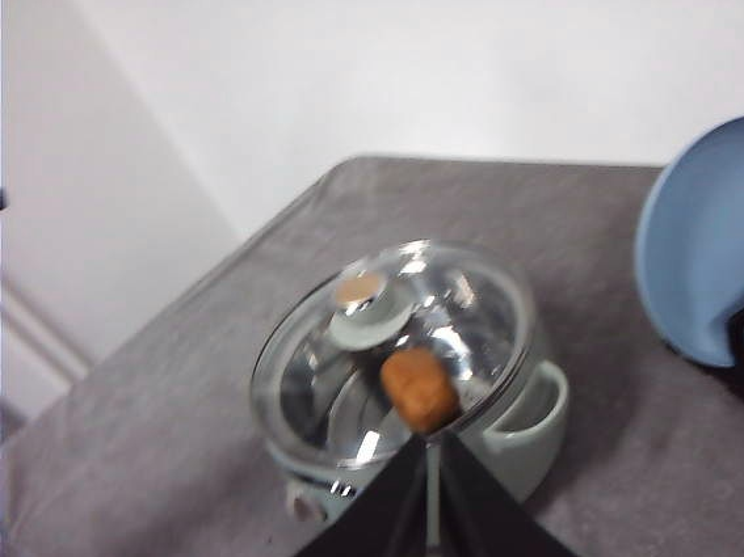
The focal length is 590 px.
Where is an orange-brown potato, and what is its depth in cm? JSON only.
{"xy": [415, 380], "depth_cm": 48.4}
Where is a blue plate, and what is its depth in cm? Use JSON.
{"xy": [742, 212], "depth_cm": 48.1}
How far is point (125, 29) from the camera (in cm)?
128.7
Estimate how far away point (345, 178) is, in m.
1.055
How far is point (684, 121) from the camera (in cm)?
71.6
